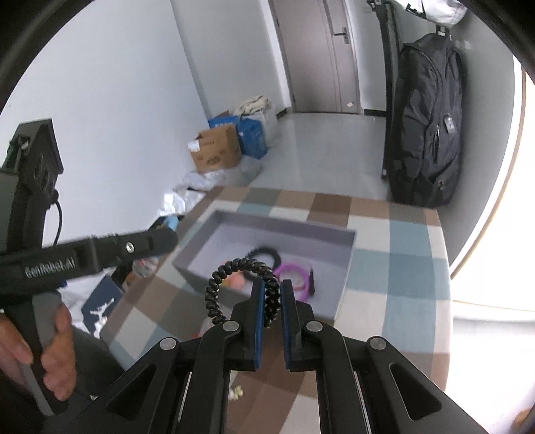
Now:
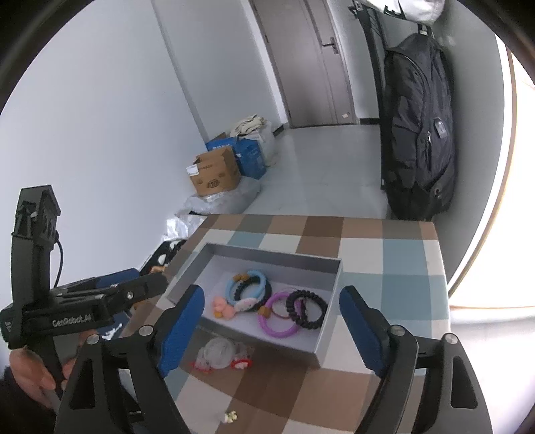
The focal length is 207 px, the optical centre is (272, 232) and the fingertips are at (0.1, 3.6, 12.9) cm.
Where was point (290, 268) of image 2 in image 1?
[301, 238]
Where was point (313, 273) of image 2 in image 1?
[325, 244]
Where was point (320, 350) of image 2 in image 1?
[337, 316]
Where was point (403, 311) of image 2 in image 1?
[407, 289]
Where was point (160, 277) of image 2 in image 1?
[169, 233]
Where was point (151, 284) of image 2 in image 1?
[157, 240]
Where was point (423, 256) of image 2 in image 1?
[428, 240]
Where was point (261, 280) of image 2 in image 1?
[270, 250]
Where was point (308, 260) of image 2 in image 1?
[320, 230]
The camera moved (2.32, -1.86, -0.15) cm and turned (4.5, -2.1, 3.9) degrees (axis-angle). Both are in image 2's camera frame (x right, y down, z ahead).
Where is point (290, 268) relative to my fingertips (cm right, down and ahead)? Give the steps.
In image 1: (301, 238)
Lens distortion: small
Corrected for the turn = (301, 238) rotated by (-4.5, 2.1, -3.9) degrees = (310, 252)
Shift in x = 310 - 290 = 20 px
Pixels from centre = 310 - 272 = 38 px
Depth = (focal length * move right - pixels from centre * move ahead) / shift = (207 * 2.32 - 38 * (-0.15)) / 20 = (480.24 - (-5.7)) / 20 = 485.94 / 20 = 24.3 cm
Right of the camera = (x - centre x) * depth / focal length = (290 - 272) * 24.3 / 207 = 2.1 cm
Down from the camera = (y - centre y) * depth / focal length = (268 - 232) * 24.3 / 207 = 4.2 cm
From the fingertips = (right, down, depth) - fingertips = (2.1, 4.2, 24.3) - (0.1, 3.6, 12.9) = (2.0, 0.6, 11.4) cm
Would the fingertips close on that exact spot? no
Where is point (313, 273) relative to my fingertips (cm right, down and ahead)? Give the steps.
In image 1: (325, 244)
Lens distortion: small
Corrected for the turn = (325, 244) rotated by (-4.5, 2.1, -3.9) degrees = (335, 257)
Shift in x = 335 - 313 = 22 px
Pixels from centre = 335 - 272 = 63 px
Depth = (focal length * move right - pixels from centre * move ahead) / shift = (207 * 2.32 - 63 * (-0.15)) / 22 = (480.24 - (-9.45)) / 22 = 489.69 / 22 = 22.3 cm
Right of the camera: about 4.4 cm
Down from the camera: about 4.6 cm
From the fingertips = (right, down, depth) - fingertips = (4.4, 4.6, 22.3) - (0.1, 3.6, 12.9) = (4.3, 1.0, 9.4) cm
Would the fingertips close on that exact spot? no
